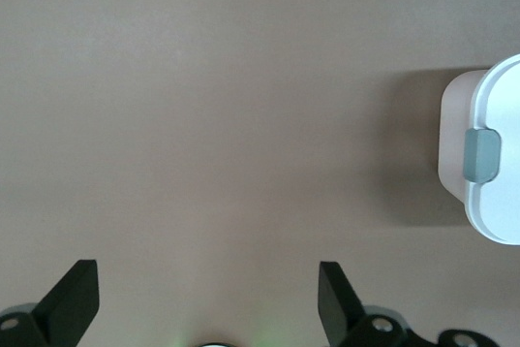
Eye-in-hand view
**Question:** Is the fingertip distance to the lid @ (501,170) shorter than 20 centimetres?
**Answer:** No

